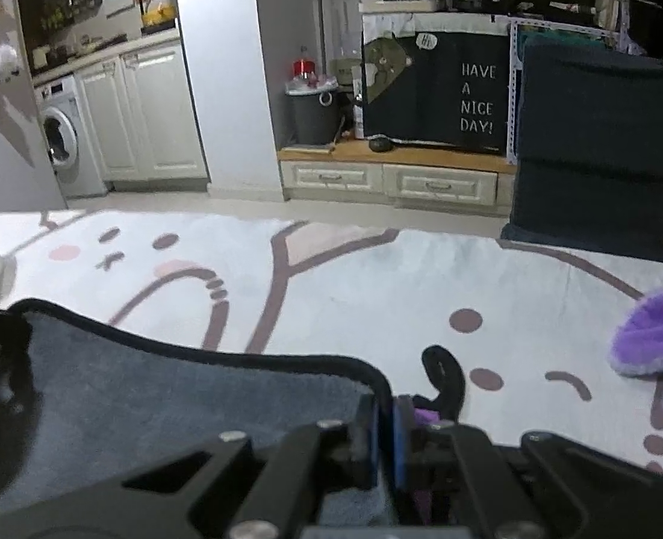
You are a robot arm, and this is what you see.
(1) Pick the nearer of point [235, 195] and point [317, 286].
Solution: point [317, 286]
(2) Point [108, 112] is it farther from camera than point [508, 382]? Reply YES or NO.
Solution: YES
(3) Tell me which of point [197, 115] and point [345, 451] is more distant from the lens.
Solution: point [197, 115]
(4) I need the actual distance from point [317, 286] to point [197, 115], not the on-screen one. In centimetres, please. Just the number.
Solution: 209
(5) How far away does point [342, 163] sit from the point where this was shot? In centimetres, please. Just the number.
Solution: 198
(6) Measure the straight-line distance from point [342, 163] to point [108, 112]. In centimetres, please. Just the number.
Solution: 150
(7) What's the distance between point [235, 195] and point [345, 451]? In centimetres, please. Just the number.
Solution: 232
